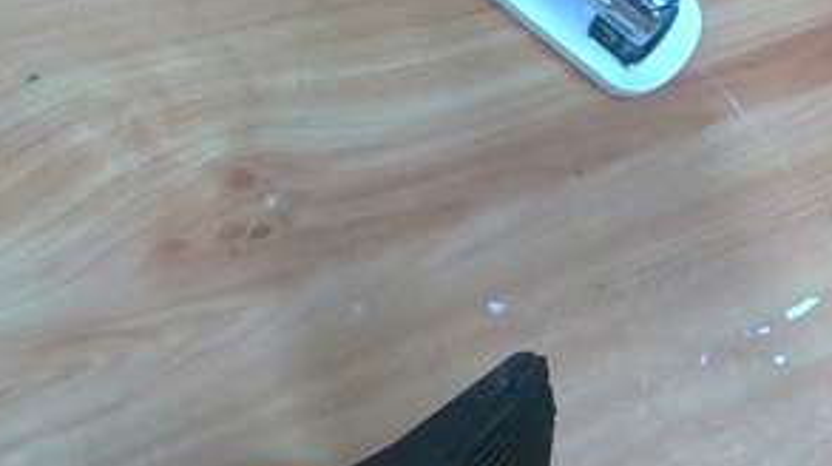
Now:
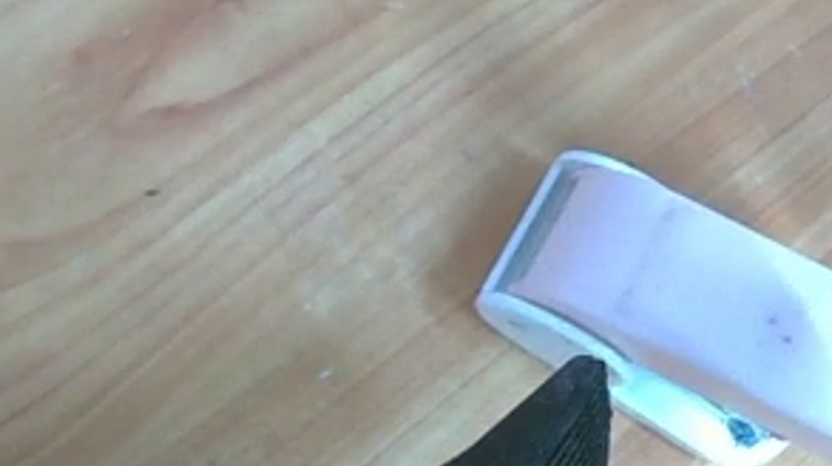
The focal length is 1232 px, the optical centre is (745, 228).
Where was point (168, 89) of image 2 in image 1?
out of view
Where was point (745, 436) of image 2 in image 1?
out of view
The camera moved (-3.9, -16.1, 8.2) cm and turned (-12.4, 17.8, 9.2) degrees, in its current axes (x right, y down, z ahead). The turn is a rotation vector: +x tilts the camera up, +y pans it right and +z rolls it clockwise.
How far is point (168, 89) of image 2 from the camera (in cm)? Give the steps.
In image 1: out of view, so can't triangulate
Depth by eye ≈ 16.6 cm
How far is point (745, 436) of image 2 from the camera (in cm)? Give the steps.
In image 1: out of view, so can't triangulate
Depth by eye ≈ 20.9 cm
